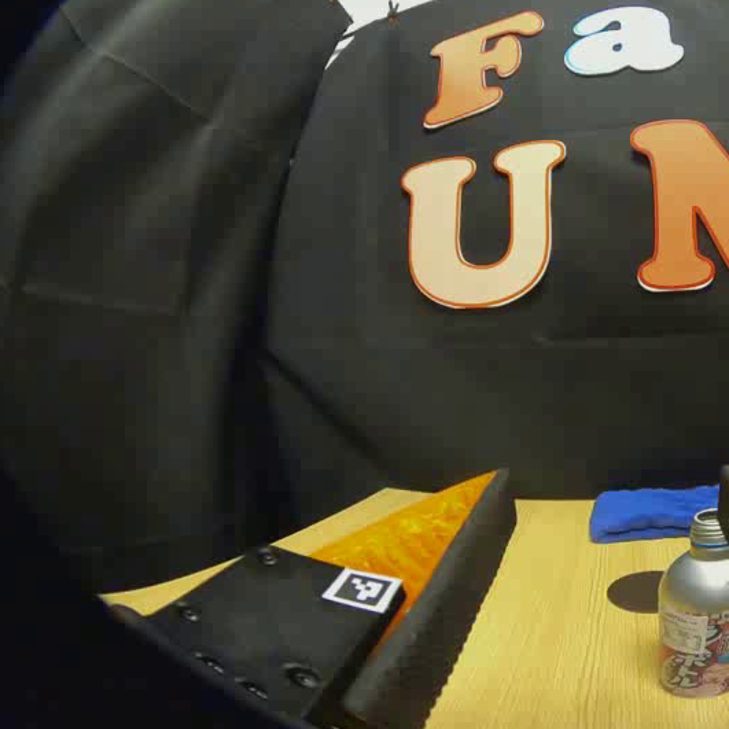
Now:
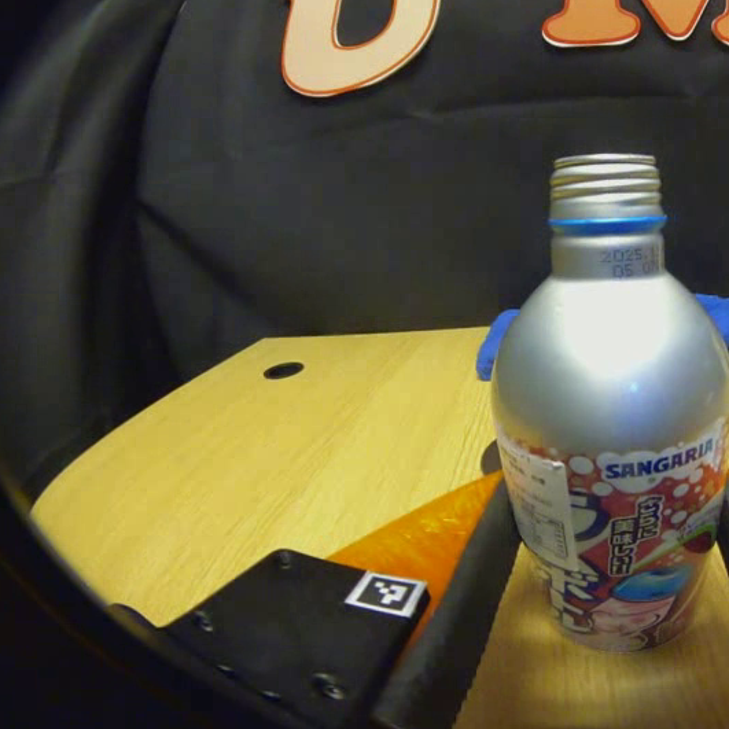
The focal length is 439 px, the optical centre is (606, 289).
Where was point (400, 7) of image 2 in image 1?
[516, 233]
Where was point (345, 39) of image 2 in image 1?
[469, 255]
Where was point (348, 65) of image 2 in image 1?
[474, 283]
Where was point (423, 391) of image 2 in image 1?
[545, 551]
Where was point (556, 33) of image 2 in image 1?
[649, 279]
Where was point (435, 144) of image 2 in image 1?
[553, 364]
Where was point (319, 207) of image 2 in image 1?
[450, 400]
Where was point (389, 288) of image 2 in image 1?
[507, 468]
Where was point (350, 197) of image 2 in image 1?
[479, 396]
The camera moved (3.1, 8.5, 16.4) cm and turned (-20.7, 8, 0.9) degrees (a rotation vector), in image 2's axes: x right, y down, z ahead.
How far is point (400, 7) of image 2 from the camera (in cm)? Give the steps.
In image 1: (516, 233)
Lens distortion: too large to triangulate
Estimated depth ≈ 39.9 cm
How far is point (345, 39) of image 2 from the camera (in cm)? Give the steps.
In image 1: (469, 255)
Lens distortion: too large to triangulate
Estimated depth ≈ 40.4 cm
